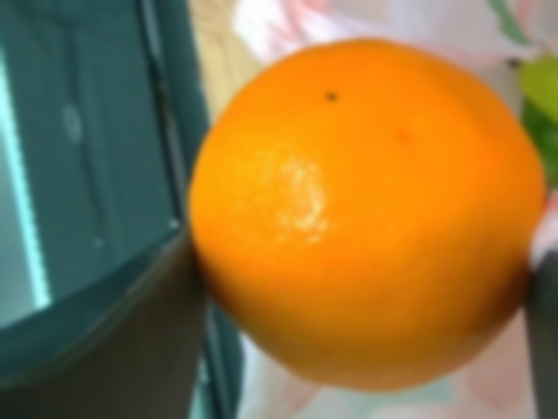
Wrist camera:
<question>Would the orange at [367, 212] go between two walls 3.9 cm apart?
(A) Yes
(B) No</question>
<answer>(B)</answer>
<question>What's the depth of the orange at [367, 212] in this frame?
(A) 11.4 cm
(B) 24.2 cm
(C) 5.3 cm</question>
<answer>(A)</answer>
